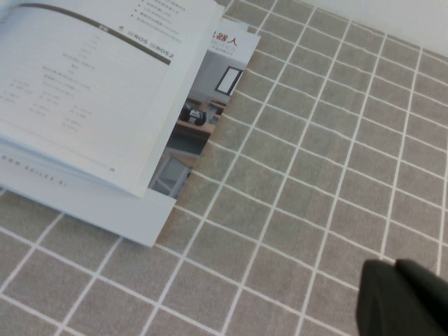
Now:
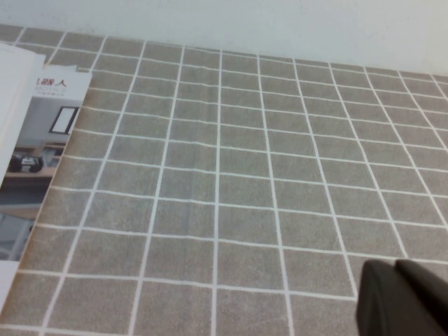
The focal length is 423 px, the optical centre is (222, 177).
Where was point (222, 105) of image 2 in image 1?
[369, 96]
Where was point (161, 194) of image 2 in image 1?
[291, 173]
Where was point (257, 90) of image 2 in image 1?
[409, 89]
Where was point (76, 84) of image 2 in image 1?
[245, 45]
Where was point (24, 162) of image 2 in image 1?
[191, 114]
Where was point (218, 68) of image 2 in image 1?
[377, 53]
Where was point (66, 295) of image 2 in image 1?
[202, 236]
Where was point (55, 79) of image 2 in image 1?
[228, 36]
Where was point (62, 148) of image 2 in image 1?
[223, 108]
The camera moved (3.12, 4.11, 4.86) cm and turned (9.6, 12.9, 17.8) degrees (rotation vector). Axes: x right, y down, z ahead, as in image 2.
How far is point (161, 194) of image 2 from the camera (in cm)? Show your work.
Match in image 1: (291, 173)
Lens distortion: small
Without the rotation = (291, 173) rotated by (-9.6, -12.9, -17.8) degrees = (203, 237)
Parallax in y = 237 - 194 = 43 px
Pixels from centre = 237 - 177 = 60 px
Depth = (focal length · move down - pixels from centre · move ahead) / parallax = (423 · 4.11 - 60 · 4.86) / 43 = (1738.53 - 291.6) / 43 = 1446.93 / 43 = 33.6 cm
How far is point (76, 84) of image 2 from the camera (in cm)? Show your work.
Match in image 1: (245, 45)
Lens distortion: small
Without the rotation = (245, 45) rotated by (-9.6, -12.9, -17.8) degrees = (121, 131)
Parallax in y = 131 - 84 = 47 px
Pixels from centre = 131 - 177 = -46 px
Depth = (focal length · move down - pixels from centre · move ahead) / parallax = (423 · 4.11 - (-46) · 4.86) / 47 = (1738.53 - (-223.56)) / 47 = 1962.09 / 47 = 41.7 cm
